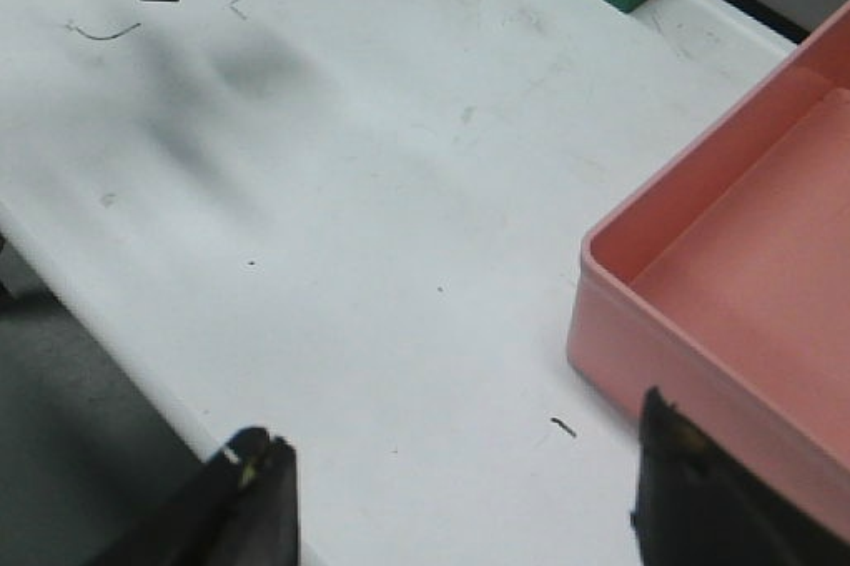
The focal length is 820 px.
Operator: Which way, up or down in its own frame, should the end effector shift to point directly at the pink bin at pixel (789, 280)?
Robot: Shift down.
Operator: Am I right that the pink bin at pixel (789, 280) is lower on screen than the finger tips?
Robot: No.
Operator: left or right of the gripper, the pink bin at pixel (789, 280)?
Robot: Right.
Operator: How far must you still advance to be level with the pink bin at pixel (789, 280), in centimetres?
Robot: 34.1 centimetres more.
